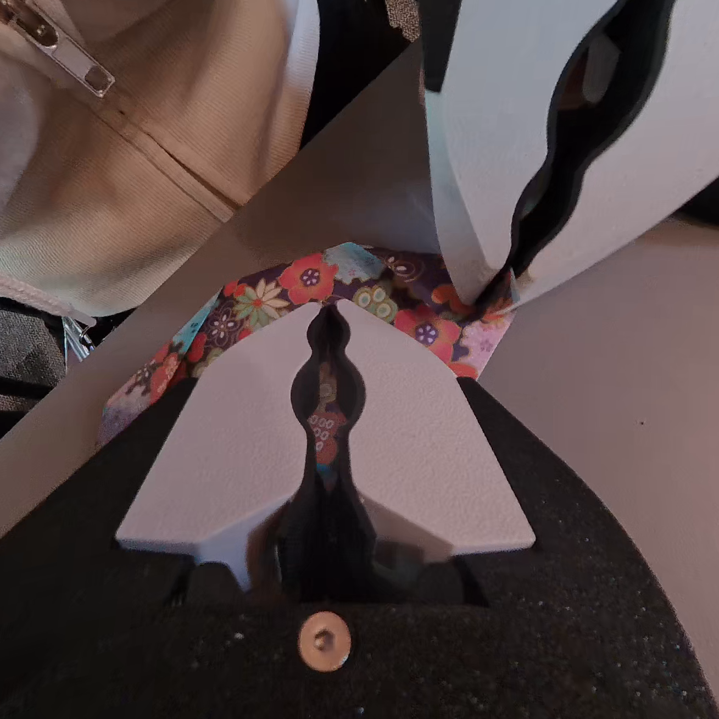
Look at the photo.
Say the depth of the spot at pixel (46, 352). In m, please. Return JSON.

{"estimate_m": 1.108}

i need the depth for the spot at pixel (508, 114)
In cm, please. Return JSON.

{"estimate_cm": 8.6}

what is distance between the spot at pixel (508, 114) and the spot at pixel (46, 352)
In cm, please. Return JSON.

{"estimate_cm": 133.2}

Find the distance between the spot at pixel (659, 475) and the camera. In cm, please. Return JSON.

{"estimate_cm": 11.7}

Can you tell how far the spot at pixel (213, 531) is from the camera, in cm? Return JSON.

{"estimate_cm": 6.5}

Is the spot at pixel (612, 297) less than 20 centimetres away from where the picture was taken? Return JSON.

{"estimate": true}

